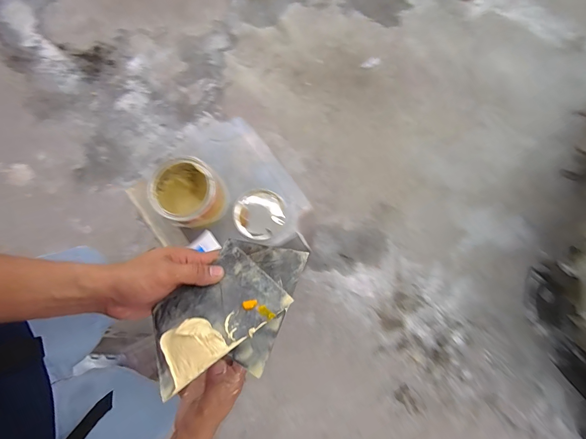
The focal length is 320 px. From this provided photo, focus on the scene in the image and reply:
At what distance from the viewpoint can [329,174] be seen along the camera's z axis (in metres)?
1.419

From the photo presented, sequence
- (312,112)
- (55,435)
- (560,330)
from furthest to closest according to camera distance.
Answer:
(312,112), (560,330), (55,435)

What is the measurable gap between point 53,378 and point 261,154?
27.91 inches

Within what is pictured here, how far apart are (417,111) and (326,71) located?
48.2cm

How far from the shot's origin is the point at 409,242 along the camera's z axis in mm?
1388

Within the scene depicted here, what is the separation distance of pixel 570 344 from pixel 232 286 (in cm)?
117.8

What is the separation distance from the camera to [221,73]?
1531 millimetres

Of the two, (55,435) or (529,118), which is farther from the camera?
(529,118)

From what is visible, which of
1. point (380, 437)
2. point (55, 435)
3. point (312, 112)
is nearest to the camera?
point (55, 435)

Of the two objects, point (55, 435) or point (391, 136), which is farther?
point (391, 136)

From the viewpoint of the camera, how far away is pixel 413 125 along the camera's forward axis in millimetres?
1579

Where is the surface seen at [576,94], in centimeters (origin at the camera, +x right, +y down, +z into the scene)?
(138.0, -60.7, 157.1)

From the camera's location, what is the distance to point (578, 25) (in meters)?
1.733

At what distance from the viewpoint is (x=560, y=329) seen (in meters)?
1.022

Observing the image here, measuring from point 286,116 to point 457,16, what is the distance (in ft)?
3.608

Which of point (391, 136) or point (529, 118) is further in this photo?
point (529, 118)

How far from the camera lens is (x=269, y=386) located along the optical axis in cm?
122.7

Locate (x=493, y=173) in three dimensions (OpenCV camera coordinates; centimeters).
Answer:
(94.3, -21.5, 151.9)

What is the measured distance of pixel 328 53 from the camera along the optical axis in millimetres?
1582

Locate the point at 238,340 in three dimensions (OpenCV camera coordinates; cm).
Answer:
(-5.1, 11.3, 30.2)

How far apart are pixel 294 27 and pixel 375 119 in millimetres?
662

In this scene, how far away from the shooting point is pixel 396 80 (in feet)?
5.118

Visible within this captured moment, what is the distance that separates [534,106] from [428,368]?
52.77 inches
